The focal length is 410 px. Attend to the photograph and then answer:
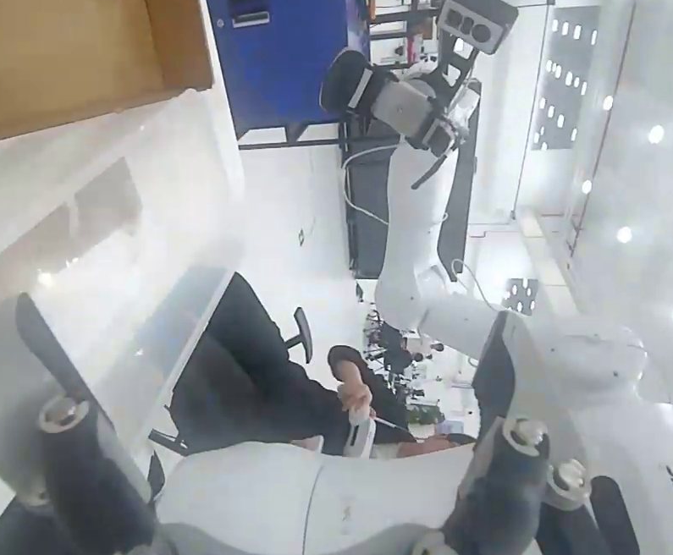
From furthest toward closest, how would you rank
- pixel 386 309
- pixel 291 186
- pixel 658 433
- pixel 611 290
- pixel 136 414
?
pixel 611 290
pixel 291 186
pixel 386 309
pixel 658 433
pixel 136 414

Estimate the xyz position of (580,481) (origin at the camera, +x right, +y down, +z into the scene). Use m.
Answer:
(0.050, 0.041, 0.082)

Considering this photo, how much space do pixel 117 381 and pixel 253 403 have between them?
810 mm

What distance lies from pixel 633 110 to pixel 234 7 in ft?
22.701

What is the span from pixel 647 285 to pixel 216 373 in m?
6.444

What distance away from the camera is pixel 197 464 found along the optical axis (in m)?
0.456

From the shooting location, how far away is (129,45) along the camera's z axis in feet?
1.368

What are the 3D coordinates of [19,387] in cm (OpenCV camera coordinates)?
(-6.5, 2.2, 7.5)

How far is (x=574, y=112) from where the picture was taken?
667.6cm

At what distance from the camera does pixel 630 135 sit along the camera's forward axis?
6105 millimetres

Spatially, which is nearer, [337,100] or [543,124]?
[337,100]

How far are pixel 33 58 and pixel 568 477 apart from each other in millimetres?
423

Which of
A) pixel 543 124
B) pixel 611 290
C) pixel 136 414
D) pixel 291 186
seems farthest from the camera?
pixel 543 124

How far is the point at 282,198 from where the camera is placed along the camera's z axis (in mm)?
3049

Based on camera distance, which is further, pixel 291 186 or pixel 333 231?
pixel 333 231

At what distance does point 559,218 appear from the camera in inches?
289.29

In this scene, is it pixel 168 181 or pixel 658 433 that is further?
pixel 168 181

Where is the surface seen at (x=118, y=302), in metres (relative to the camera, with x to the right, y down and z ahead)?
(-0.233, 0.026, 0.411)

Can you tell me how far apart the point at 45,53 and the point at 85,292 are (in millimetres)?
208

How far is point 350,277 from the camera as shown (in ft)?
18.696

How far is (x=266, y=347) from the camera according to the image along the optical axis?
1233 mm

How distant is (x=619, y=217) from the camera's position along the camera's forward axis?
6.233 m

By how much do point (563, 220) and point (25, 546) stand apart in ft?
27.144
